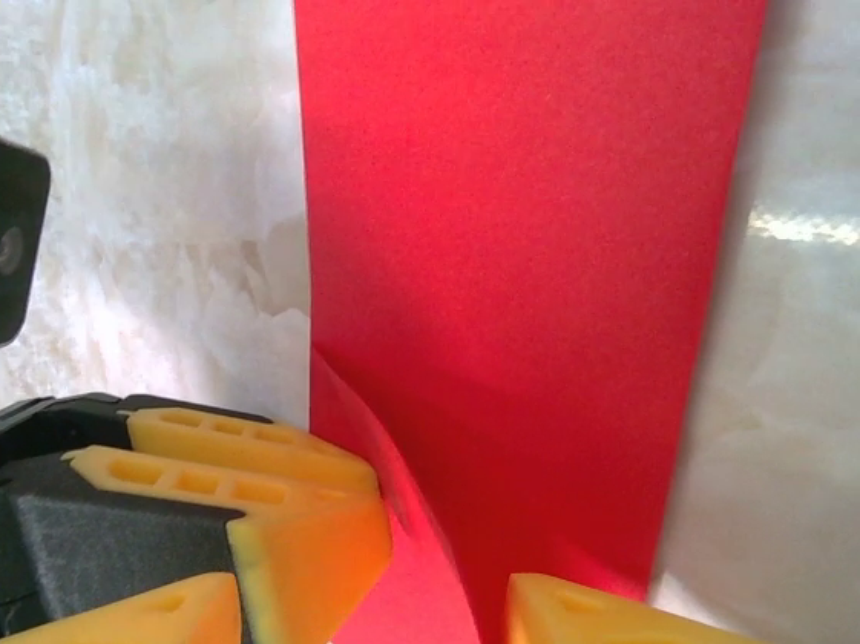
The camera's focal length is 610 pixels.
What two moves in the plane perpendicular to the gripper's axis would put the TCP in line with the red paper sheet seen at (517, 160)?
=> right: 0.025 m, up: 0.061 m
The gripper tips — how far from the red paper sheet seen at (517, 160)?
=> about 0.077 m
